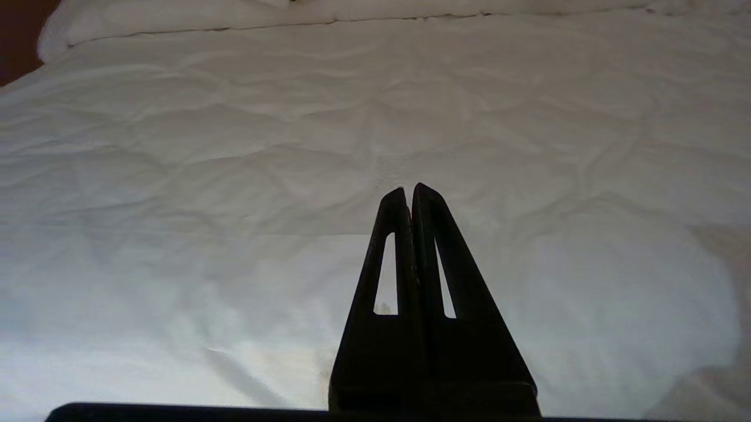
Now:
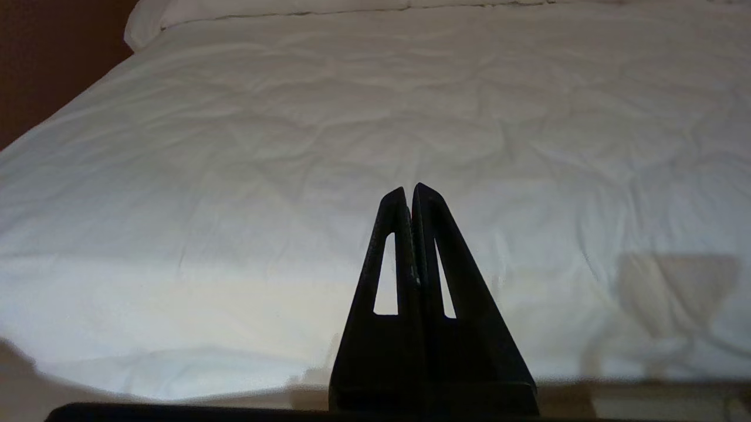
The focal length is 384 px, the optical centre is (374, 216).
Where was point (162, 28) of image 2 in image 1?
[69, 45]
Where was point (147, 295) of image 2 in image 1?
out of view
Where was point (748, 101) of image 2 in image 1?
[653, 132]
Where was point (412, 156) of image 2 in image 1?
[261, 203]
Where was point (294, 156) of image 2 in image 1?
[134, 203]
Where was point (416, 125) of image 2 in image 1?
[283, 163]
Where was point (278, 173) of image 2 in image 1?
[107, 225]
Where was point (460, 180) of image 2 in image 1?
[301, 233]
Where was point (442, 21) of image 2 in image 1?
[362, 37]
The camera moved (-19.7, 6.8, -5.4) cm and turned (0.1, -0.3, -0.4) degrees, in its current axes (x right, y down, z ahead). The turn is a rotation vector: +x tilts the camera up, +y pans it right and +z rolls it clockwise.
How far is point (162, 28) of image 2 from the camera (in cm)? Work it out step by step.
Match in image 1: (69, 45)
Lens distortion: small
Without the rotation = (69, 45) rotated by (-0.1, 0.3, 0.4) degrees = (74, 44)
Shift in x = 74 - 162 = -88 px
Pixels from centre = 74 - 374 = -300 px
Depth = (focal length × move right - pixels from centre × move ahead) / shift = (384 × (-19.7) - (-300) × (-5.4)) / (-88) = (-7564.8 - 1620) / (-88) = -9184.8 / (-88) = 104.4 cm
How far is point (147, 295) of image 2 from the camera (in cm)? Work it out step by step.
Match in image 1: out of view, so can't triangulate
Depth by eye ≈ 47.2 cm
